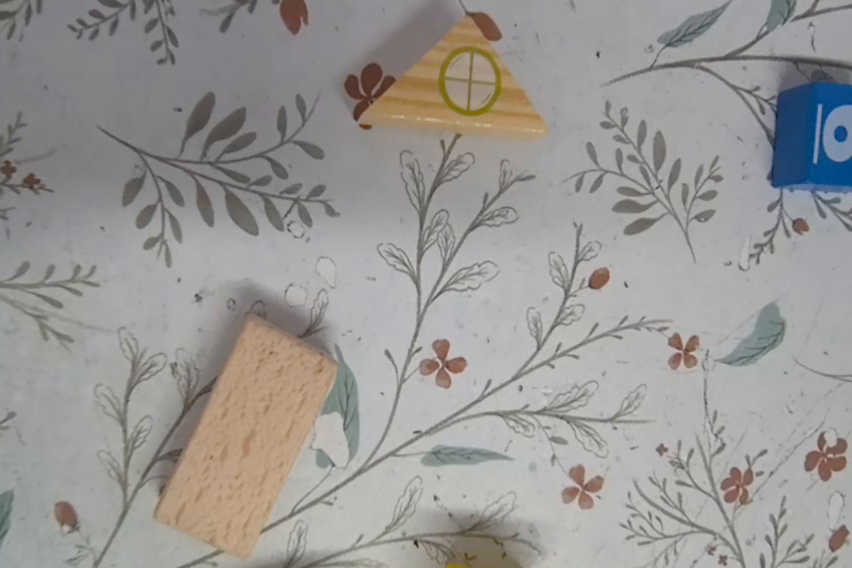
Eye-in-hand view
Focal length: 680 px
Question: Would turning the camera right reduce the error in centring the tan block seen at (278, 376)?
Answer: No.

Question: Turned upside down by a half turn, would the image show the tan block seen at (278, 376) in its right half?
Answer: Yes.

